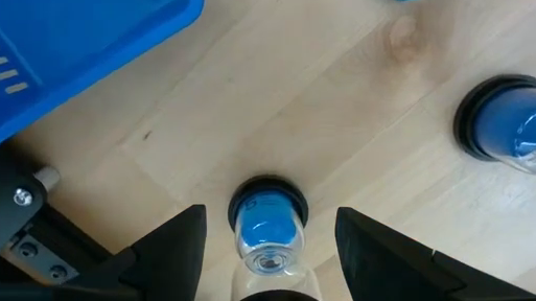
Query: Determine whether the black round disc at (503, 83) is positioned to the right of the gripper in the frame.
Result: Yes.
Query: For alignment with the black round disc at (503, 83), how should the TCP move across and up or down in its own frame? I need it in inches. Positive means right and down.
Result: (4.9, -1.4)
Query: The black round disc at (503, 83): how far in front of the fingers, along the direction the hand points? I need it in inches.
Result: 3.0
